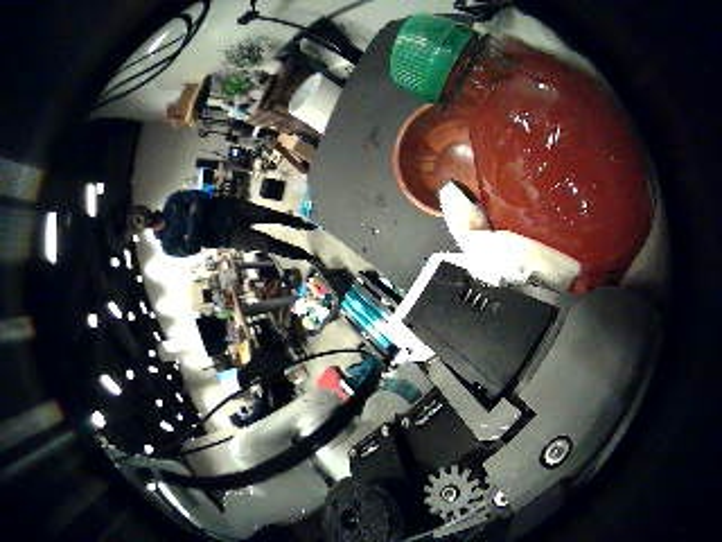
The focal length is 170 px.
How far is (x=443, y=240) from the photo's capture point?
0.926 feet

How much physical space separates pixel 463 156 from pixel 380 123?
230mm

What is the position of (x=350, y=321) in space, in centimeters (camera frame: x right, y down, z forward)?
(-2.9, 18.5, 58.0)

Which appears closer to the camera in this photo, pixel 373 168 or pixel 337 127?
pixel 373 168

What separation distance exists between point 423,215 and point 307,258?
68.14 inches

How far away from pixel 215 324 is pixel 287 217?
1430 millimetres

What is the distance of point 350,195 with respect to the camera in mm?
407

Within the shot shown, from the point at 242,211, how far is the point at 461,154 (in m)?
1.526

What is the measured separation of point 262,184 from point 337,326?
2314 mm

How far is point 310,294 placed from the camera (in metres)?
1.526

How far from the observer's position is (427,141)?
0.231m

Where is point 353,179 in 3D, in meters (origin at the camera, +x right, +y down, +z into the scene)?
(-0.015, -0.216, 0.399)

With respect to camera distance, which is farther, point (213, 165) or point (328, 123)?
point (213, 165)

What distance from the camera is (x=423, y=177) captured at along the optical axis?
0.810 ft

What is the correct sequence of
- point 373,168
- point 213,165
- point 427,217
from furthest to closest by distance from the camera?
point 213,165, point 373,168, point 427,217

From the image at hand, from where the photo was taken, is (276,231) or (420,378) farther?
(276,231)

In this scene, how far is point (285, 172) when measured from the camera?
2.373 metres

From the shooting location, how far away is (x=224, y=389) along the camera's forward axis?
2430mm

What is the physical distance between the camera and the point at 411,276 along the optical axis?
327mm

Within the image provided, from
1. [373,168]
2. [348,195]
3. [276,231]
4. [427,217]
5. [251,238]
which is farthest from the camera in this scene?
[276,231]

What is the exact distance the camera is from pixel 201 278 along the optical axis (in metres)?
3.738

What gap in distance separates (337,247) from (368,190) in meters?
1.380

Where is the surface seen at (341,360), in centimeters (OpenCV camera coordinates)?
(-22.2, 117.4, 204.6)
